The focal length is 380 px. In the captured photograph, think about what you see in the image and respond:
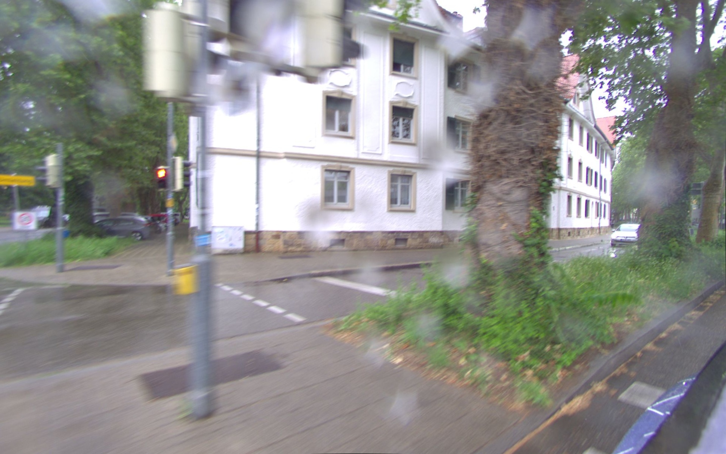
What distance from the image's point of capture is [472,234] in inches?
196

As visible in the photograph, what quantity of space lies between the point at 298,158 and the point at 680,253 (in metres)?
12.3

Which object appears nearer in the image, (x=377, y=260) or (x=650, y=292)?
(x=650, y=292)

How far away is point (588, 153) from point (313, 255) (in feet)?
99.5

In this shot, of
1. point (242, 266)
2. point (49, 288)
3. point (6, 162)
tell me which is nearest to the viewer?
point (49, 288)

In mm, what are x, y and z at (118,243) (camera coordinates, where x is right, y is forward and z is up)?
(-10871, 16995, -912)

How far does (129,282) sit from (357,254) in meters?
7.77

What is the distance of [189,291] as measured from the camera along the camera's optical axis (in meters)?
8.21

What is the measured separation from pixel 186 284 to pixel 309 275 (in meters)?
3.17

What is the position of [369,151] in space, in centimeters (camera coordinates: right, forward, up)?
(51, 1641, 300)

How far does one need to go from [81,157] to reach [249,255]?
39.7ft

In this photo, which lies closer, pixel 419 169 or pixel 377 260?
pixel 377 260

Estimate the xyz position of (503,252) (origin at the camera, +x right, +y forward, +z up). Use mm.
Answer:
(1811, 4674, -356)

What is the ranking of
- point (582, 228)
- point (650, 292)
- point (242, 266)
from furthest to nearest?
1. point (582, 228)
2. point (242, 266)
3. point (650, 292)

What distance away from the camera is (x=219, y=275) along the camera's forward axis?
10354 mm

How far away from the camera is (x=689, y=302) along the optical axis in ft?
20.4

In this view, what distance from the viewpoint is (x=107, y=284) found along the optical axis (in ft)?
29.4

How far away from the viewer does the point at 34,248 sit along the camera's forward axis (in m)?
12.5

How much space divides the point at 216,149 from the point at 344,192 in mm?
5517

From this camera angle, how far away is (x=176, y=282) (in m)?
9.47

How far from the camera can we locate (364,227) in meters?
16.4

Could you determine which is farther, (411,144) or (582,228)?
(582,228)

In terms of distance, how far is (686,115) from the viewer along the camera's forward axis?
10294 mm
